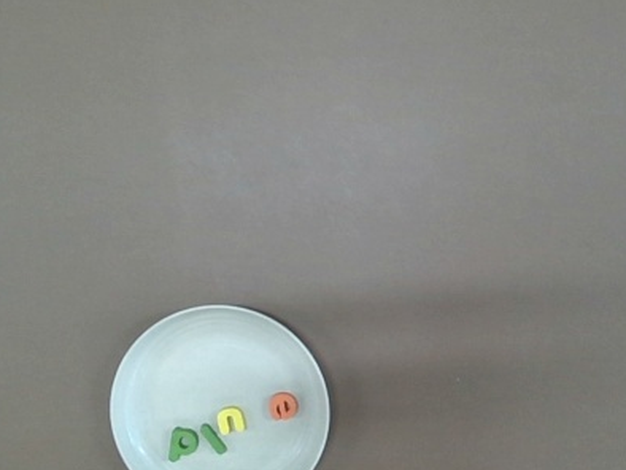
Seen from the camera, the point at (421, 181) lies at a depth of 56 centimetres.
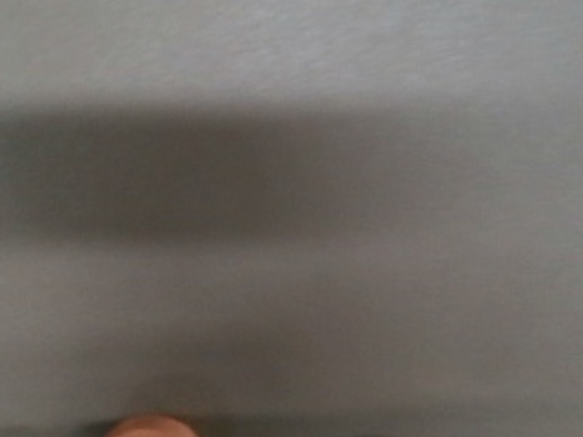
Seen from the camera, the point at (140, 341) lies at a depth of 16 centimetres.
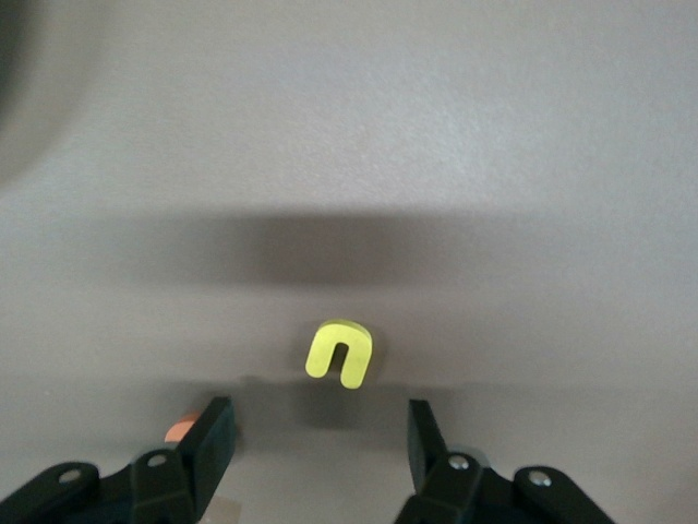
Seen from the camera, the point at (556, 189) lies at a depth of 16 centimetres.
